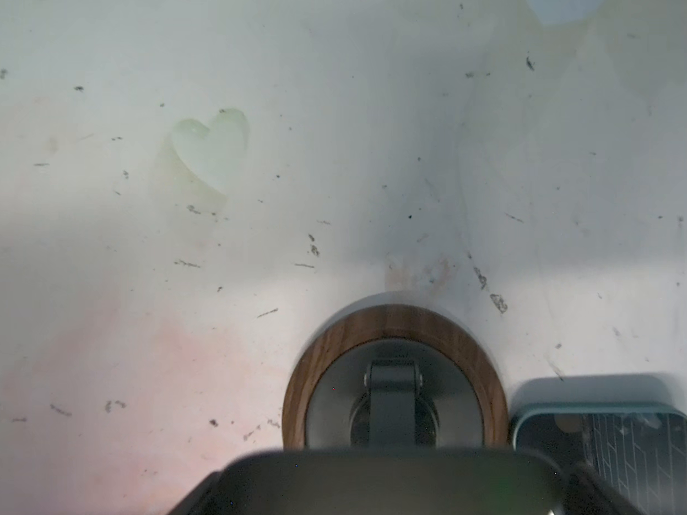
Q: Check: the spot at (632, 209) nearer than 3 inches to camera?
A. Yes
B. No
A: B
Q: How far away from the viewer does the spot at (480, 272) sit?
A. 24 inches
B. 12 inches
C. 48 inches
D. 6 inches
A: D
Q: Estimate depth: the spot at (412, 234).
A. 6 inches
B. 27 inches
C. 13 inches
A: A
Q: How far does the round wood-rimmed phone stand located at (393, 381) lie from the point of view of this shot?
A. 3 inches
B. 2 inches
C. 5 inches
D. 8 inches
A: C
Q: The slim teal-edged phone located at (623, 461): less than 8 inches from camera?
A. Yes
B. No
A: A
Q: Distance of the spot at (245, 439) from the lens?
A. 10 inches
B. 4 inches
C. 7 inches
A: C
